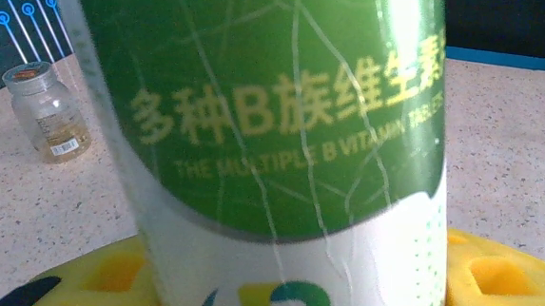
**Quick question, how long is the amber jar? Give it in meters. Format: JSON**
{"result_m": 0.100}

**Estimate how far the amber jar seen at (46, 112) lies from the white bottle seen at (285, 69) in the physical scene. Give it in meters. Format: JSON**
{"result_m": 0.390}

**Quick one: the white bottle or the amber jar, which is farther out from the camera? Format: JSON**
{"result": "amber jar"}

